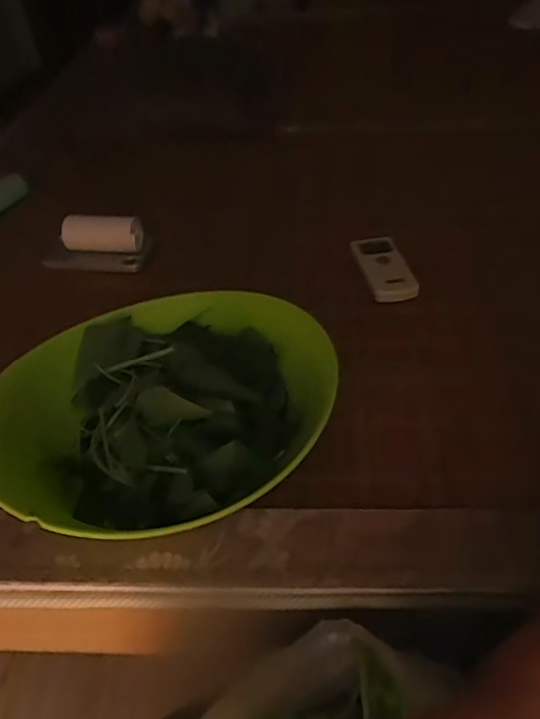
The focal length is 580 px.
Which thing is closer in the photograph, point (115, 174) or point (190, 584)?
point (190, 584)

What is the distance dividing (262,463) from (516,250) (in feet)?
2.55

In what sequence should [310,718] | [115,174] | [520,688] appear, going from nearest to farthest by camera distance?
[520,688] < [310,718] < [115,174]

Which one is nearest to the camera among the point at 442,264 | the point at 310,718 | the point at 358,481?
the point at 310,718

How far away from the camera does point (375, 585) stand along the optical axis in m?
0.43

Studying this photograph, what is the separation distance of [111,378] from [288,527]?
0.21 m

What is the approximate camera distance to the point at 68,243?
82.1cm

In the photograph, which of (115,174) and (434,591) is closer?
(434,591)

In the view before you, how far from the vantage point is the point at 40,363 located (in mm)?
511

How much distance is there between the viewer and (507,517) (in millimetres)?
465

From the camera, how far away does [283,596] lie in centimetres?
44.3

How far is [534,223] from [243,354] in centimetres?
68.7

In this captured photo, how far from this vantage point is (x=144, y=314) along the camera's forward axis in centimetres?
57.8

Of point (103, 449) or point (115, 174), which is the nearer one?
point (103, 449)

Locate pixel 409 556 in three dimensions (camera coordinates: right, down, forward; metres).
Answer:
(0.108, 0.152, 0.446)

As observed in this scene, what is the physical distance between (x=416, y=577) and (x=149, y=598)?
20.8cm

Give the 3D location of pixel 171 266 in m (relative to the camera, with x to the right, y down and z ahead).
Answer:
(-0.139, -0.132, 0.817)

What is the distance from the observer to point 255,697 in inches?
15.82

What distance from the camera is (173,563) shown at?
17.78 inches

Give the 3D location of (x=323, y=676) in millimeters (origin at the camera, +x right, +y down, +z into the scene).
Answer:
(38, 228, 413)

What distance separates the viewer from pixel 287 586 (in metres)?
0.44

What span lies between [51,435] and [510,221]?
79.6 cm

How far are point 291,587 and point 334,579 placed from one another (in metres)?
0.03
